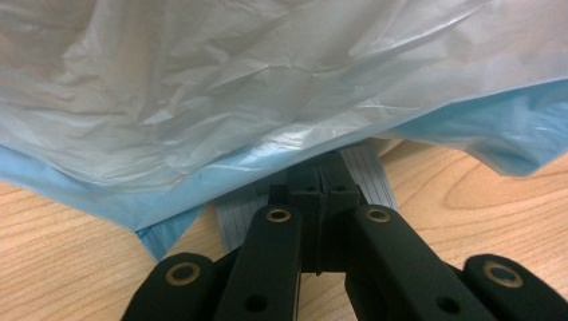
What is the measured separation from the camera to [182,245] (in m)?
0.117

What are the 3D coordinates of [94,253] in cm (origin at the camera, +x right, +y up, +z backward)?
(-7.5, -3.7, -11.5)

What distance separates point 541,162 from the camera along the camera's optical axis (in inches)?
2.39

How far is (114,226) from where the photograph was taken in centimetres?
12.0

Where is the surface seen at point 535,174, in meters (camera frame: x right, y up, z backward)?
(0.116, -0.007, -0.132)

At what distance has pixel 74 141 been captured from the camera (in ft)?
0.218

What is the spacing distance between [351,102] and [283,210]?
0.103 ft

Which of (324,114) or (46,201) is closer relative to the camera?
(324,114)

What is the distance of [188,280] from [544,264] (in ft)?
0.445

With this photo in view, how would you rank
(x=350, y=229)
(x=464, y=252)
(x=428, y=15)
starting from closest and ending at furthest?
1. (x=428, y=15)
2. (x=350, y=229)
3. (x=464, y=252)

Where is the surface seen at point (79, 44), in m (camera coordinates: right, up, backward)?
(-0.032, 0.018, -0.045)

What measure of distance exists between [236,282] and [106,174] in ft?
0.159

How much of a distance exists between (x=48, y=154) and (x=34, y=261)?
72mm

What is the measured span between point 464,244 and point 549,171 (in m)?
0.060

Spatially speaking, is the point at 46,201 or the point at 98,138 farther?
the point at 46,201

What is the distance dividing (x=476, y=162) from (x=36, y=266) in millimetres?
193

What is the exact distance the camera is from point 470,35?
5.5 cm

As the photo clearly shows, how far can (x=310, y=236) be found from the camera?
0.263ft

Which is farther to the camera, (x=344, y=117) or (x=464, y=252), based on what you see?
(x=464, y=252)

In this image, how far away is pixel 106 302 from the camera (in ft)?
0.348

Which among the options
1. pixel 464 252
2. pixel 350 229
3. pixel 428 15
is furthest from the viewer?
pixel 464 252

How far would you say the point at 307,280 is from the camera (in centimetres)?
11.0

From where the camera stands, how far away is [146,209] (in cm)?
7.6
